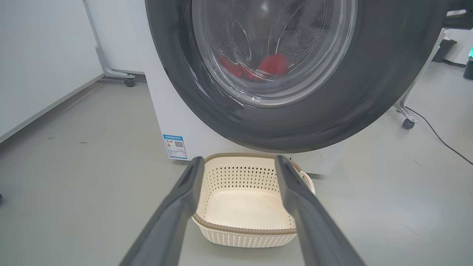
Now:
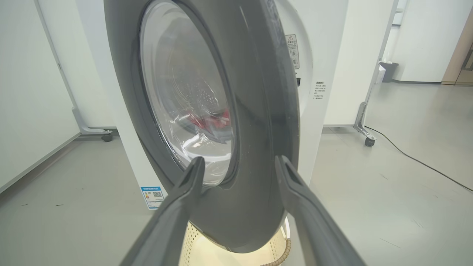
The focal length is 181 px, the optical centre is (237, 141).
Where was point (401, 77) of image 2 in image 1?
[455, 58]
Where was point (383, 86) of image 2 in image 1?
[431, 66]
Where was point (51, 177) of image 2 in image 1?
[75, 115]
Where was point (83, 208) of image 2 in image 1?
[106, 148]
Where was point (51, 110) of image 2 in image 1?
[75, 46]
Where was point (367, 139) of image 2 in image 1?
[407, 120]
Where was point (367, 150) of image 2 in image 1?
[403, 132]
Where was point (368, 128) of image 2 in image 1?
[409, 109]
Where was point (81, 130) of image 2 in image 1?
[104, 72]
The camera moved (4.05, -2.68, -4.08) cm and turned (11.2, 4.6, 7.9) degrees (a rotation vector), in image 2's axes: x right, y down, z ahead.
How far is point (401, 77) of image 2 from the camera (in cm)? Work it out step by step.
Same point in image 1: (455, 58)
Lens distortion: too large to triangulate
Estimated depth: about 234.0 cm
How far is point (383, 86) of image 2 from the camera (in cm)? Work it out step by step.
Same point in image 1: (431, 66)
Lens distortion: too large to triangulate
Estimated depth: about 239.3 cm
